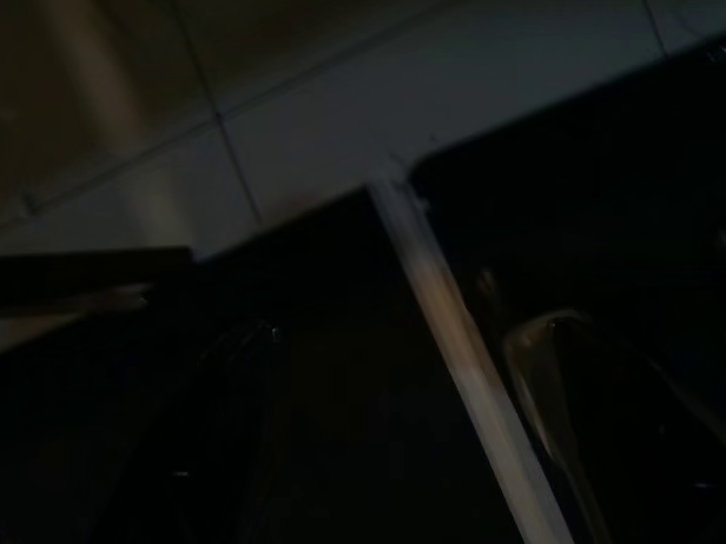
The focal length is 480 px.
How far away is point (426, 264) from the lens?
688mm

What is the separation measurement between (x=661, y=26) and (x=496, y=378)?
0.52 m

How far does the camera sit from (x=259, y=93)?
73.8cm

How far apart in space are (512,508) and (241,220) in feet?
1.98

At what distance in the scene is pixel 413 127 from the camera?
68.0cm

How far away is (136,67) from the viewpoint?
31.16 inches

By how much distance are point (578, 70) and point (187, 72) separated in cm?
58.8

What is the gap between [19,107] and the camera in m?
0.84

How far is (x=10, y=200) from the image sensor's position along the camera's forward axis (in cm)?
84.4

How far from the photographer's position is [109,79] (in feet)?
2.63

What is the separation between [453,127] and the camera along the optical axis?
66.8 centimetres

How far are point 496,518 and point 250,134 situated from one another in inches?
27.37

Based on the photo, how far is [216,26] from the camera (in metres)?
0.76

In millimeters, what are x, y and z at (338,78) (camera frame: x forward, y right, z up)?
(705, -35, 286)

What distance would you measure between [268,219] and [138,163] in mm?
255

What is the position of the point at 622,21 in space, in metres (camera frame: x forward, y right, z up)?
(0.617, 0.342, 0.330)

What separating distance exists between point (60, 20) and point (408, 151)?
645mm

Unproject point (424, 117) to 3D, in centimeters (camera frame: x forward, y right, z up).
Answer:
(67.6, 8.9, 22.0)
